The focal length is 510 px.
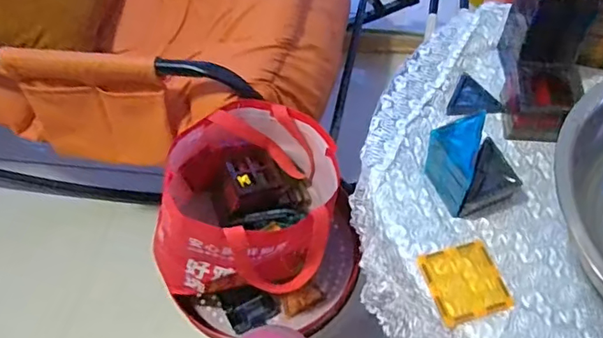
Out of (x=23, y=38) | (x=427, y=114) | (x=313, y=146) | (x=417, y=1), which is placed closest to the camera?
(x=427, y=114)

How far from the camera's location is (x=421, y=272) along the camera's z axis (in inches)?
20.68

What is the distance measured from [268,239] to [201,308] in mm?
269

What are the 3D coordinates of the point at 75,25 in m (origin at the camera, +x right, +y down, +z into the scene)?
(-0.436, -0.280, 1.031)

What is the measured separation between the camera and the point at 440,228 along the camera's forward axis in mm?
561

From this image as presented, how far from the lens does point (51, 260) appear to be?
140.9cm

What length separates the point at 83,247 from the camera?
1373mm

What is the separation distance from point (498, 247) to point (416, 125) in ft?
0.60

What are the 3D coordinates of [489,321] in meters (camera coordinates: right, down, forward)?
(0.188, 0.152, 0.491)

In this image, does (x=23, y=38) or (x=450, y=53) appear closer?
(x=450, y=53)

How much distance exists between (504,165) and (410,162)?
4.30 inches

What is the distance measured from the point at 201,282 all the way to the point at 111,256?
2.085ft

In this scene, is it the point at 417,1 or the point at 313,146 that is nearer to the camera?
the point at 313,146

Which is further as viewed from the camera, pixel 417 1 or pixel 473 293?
pixel 417 1

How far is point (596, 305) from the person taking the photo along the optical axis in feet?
1.64

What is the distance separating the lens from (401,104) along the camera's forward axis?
659mm

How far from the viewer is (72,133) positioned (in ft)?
3.30

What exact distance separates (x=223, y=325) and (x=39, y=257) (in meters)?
0.81

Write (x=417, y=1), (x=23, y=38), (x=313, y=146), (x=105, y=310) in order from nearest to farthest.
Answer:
(x=313, y=146) < (x=23, y=38) < (x=105, y=310) < (x=417, y=1)

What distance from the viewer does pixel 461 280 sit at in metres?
0.52

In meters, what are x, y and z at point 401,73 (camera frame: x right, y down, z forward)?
(0.139, -0.132, 0.689)

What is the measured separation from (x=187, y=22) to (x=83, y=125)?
31.2cm

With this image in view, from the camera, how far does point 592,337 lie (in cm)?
47.8
